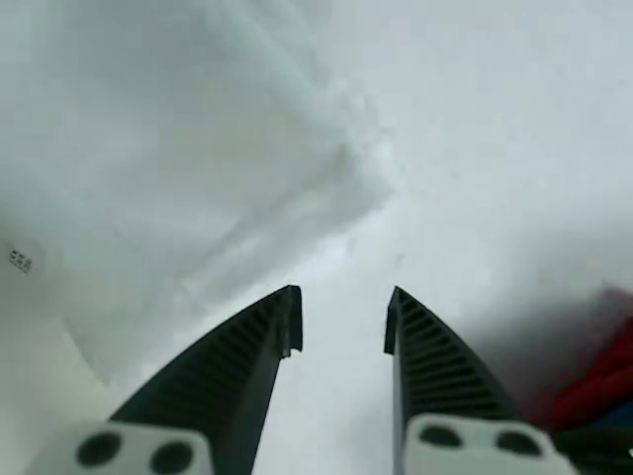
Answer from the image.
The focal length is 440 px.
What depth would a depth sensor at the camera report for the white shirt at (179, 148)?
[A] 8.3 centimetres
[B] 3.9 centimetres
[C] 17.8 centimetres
[C] 17.8 centimetres
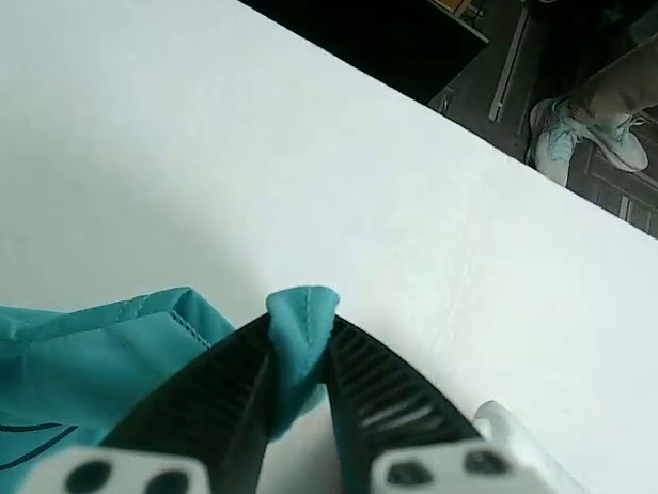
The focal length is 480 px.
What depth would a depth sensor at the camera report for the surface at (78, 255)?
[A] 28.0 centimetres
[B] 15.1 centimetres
[A] 28.0 centimetres
